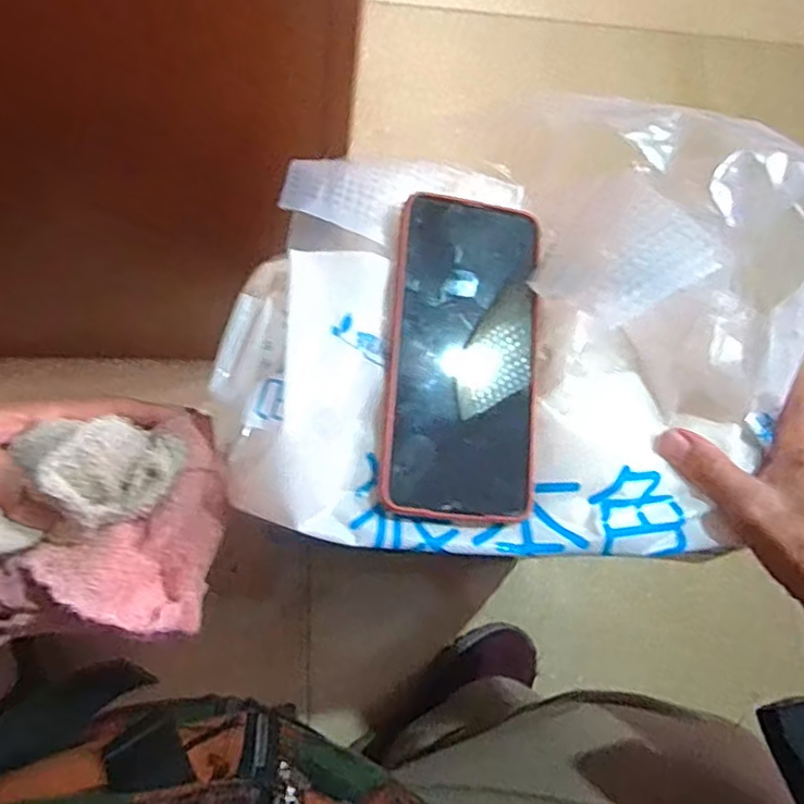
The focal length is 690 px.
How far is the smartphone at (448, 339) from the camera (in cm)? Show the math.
Edges: (461, 198), (450, 522)
Actual size across the view: about 16.6 cm
Size in pixels = sqrt((461 - 450)^2 + (522 - 198)^2) = 324 px
Depth = focal length * actual size / size in pixels = 690 * 16.6 / 324 = 35.4 cm
